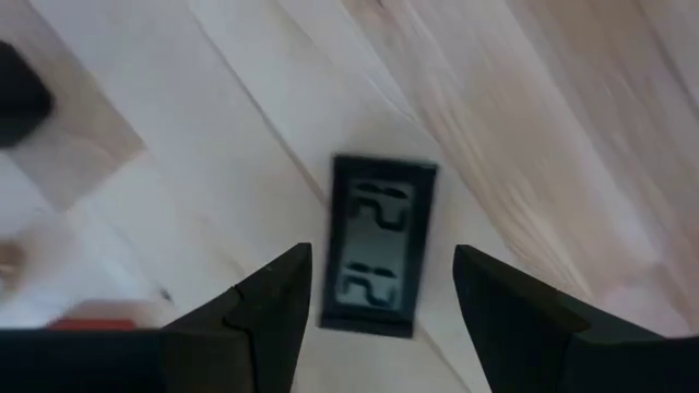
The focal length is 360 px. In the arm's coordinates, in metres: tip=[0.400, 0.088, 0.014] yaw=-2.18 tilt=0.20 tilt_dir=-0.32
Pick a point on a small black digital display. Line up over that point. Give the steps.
Small black digital display: pixel (377, 257)
Spot straight below the gripper: (383, 247)
Gap right in the picture: about -0.001 m
Gap up in the picture: about -0.003 m
Picture right, in the arm's axes = (cos(yaw), sin(yaw)) = (cos(-2.18), sin(-2.18)) = (-0.572, -0.820)
Picture up, in the arm's axes = (-sin(yaw), cos(yaw)) = (0.820, -0.572)
Move = gap right * picture right + gap up * picture up = -0.001 * (-0.572, -0.820) + (-0.003) * (0.820, -0.572) = (-0.002, 0.003) m
New position = tip + move = (0.400, 0.088) + (-0.002, 0.003) = (0.398, 0.091) m
Length of the move = sqrt((-0.002)^2 + 0.003^2) = 0.004 m
Lined up before moving (within 0.02 m)? 0.004 < 0.02, so yes
